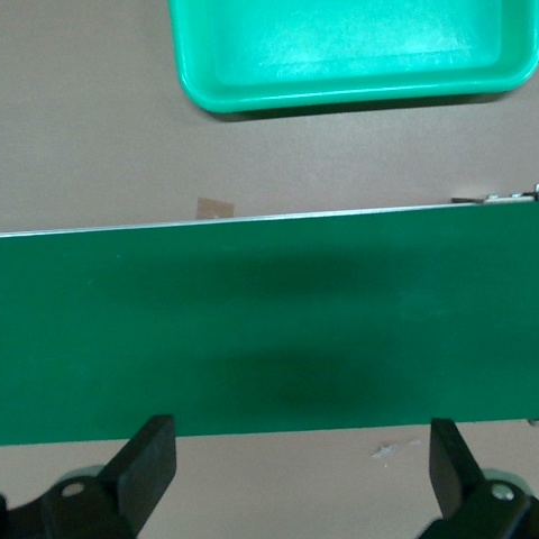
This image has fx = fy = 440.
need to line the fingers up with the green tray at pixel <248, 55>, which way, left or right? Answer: Left.
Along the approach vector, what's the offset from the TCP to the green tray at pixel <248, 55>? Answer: Approx. 18.0cm.
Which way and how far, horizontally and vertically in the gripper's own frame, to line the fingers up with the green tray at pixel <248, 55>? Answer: 5.1cm to the left / 20.0cm up.
